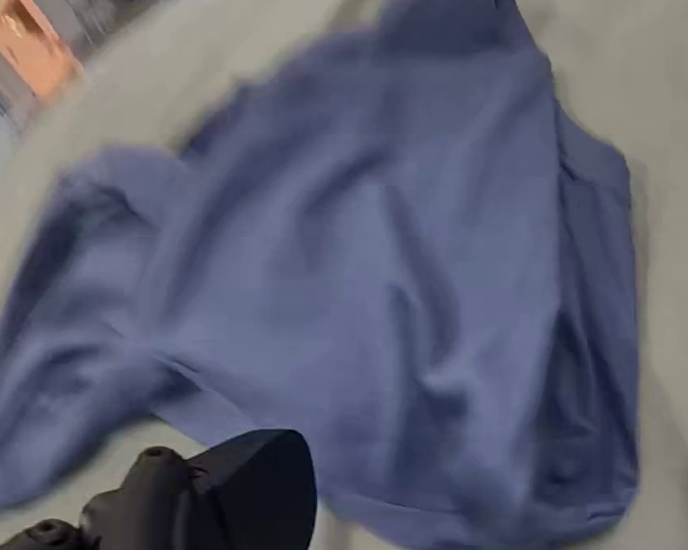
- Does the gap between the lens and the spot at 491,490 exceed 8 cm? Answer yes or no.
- yes
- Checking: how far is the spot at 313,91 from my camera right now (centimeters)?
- 24.2 cm
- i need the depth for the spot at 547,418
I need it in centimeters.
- 11.7 cm
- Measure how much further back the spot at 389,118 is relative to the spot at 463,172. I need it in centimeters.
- 4.0 cm
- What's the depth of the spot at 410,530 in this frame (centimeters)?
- 12.9 cm
